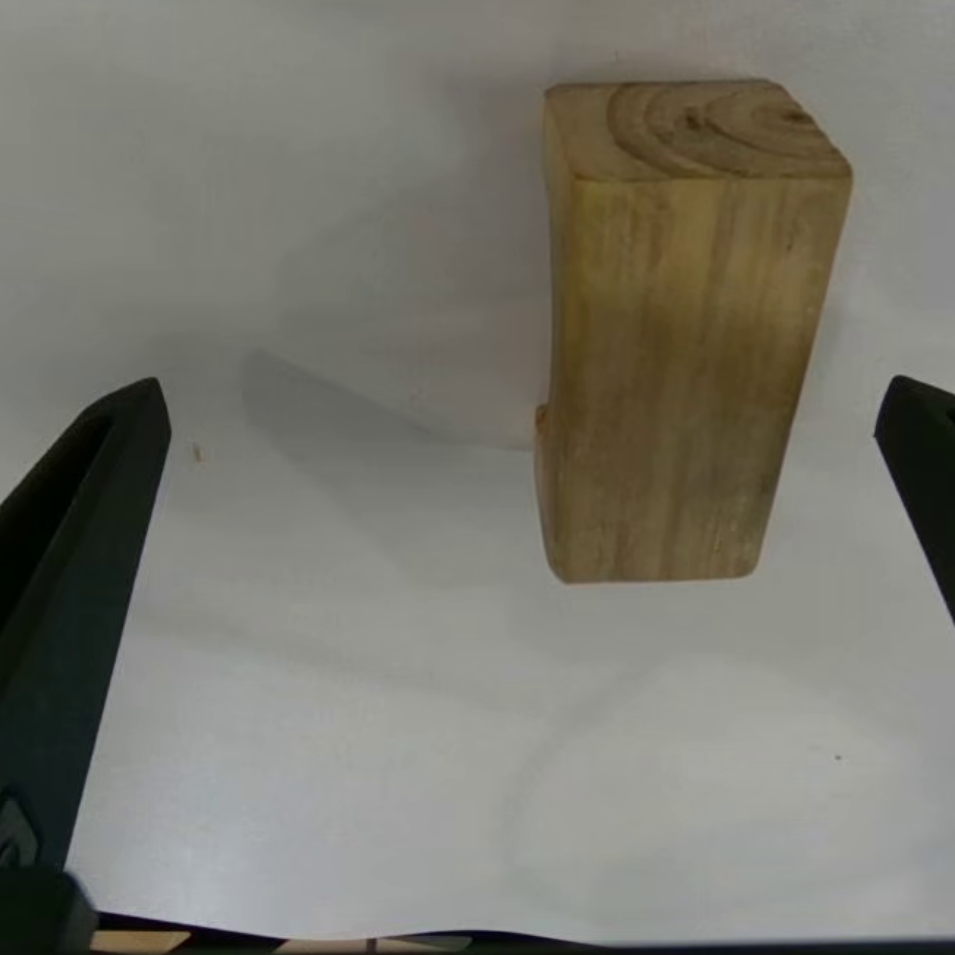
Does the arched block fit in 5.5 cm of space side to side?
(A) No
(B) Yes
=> B
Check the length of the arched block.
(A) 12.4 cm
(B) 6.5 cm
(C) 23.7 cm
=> B
